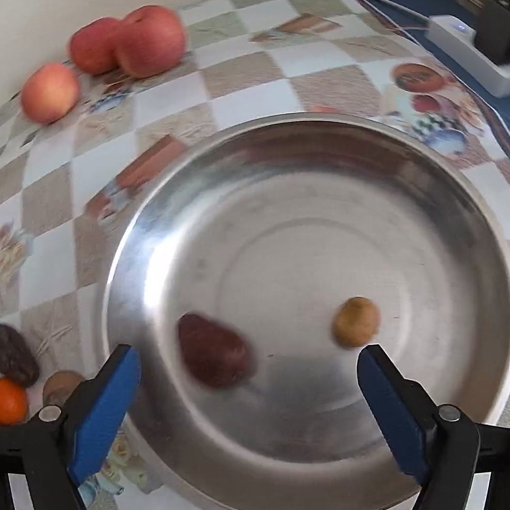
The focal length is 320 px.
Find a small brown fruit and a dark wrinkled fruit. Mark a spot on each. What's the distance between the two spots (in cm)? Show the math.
Small brown fruit: at (355, 322), depth ≈ 14.4 cm
Dark wrinkled fruit: at (215, 351), depth ≈ 14.8 cm
Gap across the image ≈ 6.9 cm
Depth gap = 14.8 - 14.4 = 0.4 cm
Total distance = sqrt(gap across the image^2 + depth gap^2) = sqrt(6.9^2 + 0.4^2) = 6.9 cm
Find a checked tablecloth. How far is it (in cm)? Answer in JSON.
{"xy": [259, 69], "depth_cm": 23.5}
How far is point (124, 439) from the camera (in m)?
0.161
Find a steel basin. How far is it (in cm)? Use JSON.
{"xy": [430, 198], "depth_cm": 16.5}
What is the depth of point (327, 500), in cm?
11.6
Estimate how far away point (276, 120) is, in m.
0.182
